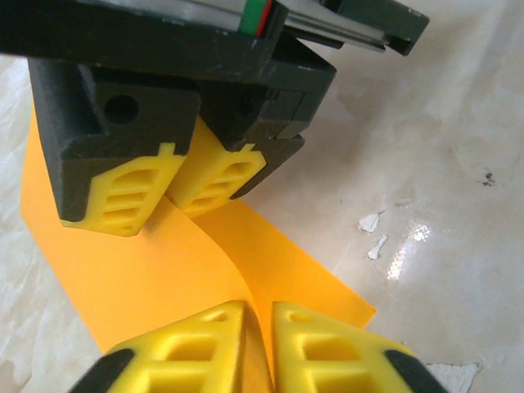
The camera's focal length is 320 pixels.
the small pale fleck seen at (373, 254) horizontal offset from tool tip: Right 4 centimeters.
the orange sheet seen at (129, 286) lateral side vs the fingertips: Left.
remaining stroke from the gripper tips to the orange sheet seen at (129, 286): 3 centimeters.
